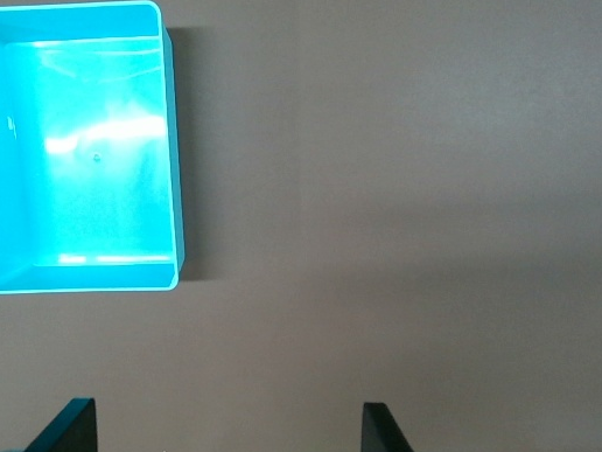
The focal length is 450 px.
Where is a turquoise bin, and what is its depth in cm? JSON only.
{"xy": [63, 88], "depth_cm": 59.6}
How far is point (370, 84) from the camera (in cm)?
58.8
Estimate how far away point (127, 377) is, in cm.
68.0
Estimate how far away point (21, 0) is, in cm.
57.4
